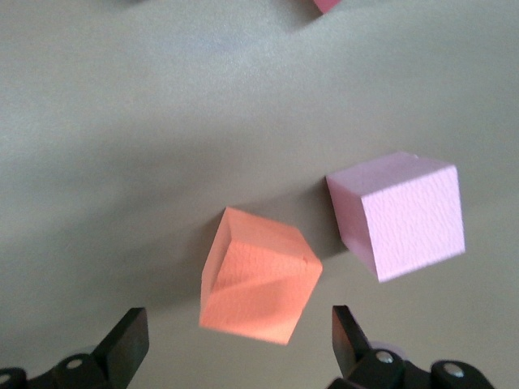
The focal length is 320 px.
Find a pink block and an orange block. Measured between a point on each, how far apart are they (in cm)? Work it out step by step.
Pink block: pixel (399, 213), depth ~ 18.3 cm
Orange block: pixel (259, 278), depth ~ 18.2 cm
Difference in the image plane ~ 9.0 cm
Depth difference = 18.3 - 18.2 = 0.1 cm
Straight-line distance = sqrt(difference in the image plane**2 + depth difference**2) = sqrt(9.0**2 + 0.1**2) = 9.0 cm
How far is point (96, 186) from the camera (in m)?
0.213
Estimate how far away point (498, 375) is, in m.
0.330
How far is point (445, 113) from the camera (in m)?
0.233
